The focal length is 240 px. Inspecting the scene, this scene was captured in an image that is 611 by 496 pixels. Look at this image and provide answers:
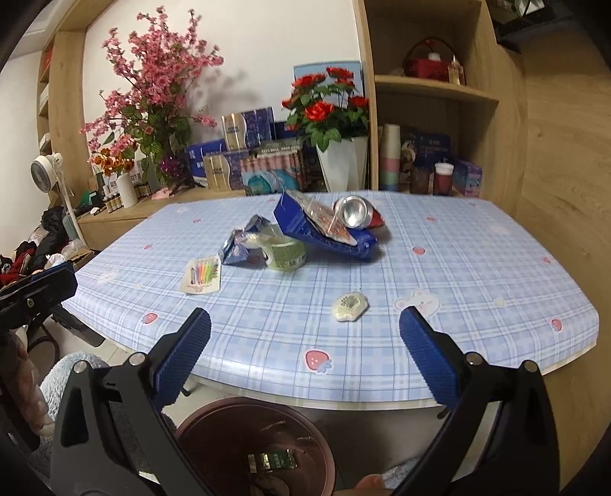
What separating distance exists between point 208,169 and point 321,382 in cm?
100.4

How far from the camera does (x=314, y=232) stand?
313mm

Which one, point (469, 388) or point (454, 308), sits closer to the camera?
point (469, 388)

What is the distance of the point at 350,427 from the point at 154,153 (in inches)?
56.81

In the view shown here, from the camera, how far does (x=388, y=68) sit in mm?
701

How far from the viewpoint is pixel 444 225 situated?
1.540 ft

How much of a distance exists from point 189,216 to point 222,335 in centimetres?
51.0

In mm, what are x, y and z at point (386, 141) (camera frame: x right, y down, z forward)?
(242, -311, 631)

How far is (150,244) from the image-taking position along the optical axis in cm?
51.6

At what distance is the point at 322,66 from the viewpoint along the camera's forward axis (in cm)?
73.1

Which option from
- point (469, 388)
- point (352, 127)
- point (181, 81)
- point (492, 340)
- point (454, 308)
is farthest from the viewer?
point (181, 81)

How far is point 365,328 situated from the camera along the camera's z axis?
26.0 cm

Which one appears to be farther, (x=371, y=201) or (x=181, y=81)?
(x=181, y=81)

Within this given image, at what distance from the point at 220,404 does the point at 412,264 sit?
399 millimetres

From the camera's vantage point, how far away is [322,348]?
241mm

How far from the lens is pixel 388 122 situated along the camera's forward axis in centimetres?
83.9

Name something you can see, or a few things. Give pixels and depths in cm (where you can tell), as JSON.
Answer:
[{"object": "crumpled blue wrapper", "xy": [238, 248]}, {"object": "crushed silver can", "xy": [353, 212], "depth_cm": 37.8}, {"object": "candle packet", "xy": [201, 273], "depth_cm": 38.3}, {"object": "blue box", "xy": [324, 235], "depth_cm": 32.7}, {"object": "small white sachet", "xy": [349, 305], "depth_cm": 27.8}, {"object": "green tape roll", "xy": [286, 253], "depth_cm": 35.6}]

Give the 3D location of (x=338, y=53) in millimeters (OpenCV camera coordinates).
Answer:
(140, -815, 750)
